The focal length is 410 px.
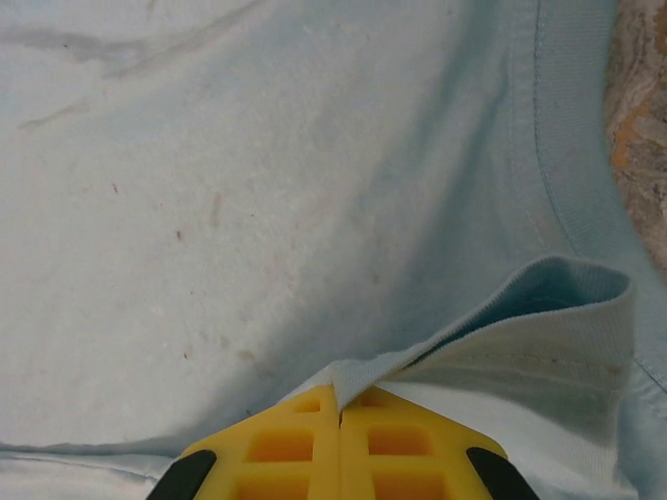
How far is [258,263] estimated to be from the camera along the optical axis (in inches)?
6.85

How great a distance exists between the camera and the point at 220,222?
179 millimetres

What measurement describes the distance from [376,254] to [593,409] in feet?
0.27

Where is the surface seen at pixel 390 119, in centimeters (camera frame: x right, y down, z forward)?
(2.0, -4.7, 14.7)

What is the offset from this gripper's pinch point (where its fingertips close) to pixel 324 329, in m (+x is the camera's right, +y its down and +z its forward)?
(-0.005, -0.003, 0.073)

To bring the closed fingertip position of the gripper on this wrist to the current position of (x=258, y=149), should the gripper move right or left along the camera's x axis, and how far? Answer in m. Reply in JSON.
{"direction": "left", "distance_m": 0.032}

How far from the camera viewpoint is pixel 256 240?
6.82 inches

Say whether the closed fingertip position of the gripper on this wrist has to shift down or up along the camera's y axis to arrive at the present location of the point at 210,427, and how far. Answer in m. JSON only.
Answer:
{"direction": "down", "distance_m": 0.050}

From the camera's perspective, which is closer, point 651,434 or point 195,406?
point 651,434

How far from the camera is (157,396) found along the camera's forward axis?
0.21 metres

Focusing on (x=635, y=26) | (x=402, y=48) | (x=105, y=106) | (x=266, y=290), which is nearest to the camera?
(x=635, y=26)

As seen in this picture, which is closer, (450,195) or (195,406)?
(450,195)

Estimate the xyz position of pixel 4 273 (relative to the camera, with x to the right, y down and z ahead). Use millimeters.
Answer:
(-197, 14, 240)

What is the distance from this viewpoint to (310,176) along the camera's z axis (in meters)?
0.16

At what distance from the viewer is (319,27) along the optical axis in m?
0.15

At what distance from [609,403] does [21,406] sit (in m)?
0.31

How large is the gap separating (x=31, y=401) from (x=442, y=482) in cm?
28.0

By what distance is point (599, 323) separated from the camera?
4.06 inches

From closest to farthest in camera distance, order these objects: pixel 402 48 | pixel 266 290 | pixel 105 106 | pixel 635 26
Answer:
pixel 635 26 → pixel 402 48 → pixel 266 290 → pixel 105 106

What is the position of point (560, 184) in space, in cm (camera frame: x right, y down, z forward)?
(7.2, -2.1, 12.9)

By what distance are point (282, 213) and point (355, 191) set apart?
0.03 meters

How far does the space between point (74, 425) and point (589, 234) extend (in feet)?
0.90

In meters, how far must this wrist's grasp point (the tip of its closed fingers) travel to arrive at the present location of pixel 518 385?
0.06

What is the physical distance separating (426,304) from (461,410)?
39 millimetres

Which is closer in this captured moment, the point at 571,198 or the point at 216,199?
the point at 571,198

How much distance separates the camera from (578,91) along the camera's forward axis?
0.12 meters

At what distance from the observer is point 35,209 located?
8.78 inches
